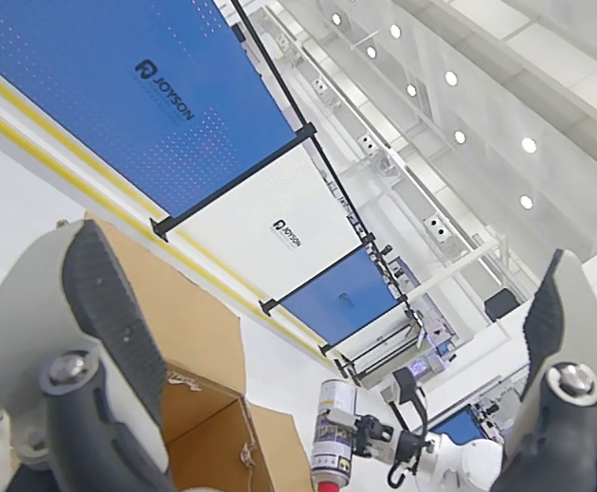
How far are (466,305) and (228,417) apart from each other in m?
6.776

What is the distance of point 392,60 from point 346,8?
1.197 metres

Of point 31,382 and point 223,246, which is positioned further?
point 223,246

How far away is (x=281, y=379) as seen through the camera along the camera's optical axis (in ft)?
11.445

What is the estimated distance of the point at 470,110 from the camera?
654.8 cm

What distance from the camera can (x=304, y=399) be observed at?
3.685 meters

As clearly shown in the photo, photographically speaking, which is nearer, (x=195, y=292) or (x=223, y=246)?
(x=195, y=292)

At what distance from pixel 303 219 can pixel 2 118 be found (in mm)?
1959

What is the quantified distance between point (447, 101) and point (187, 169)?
5.542 metres

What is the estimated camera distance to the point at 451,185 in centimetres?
723.3

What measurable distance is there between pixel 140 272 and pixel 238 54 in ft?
6.691

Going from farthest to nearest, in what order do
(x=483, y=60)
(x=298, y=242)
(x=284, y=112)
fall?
1. (x=483, y=60)
2. (x=298, y=242)
3. (x=284, y=112)

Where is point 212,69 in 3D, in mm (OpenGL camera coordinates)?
(-431, 891, -2280)

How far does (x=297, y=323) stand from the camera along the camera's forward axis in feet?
14.481

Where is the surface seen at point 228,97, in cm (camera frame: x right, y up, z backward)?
(-37.1, 80.1, -243.1)

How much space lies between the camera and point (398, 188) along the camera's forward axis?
23.720ft

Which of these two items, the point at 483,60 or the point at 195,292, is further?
the point at 483,60

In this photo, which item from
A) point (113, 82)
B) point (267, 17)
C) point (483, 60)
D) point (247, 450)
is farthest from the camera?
point (267, 17)

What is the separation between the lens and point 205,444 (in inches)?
23.28

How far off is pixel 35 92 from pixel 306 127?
4.694ft

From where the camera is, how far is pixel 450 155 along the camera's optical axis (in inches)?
289.65

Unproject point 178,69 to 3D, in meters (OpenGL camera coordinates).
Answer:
(-0.586, 0.866, -2.221)

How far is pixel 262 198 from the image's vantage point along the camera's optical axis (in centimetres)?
307.5
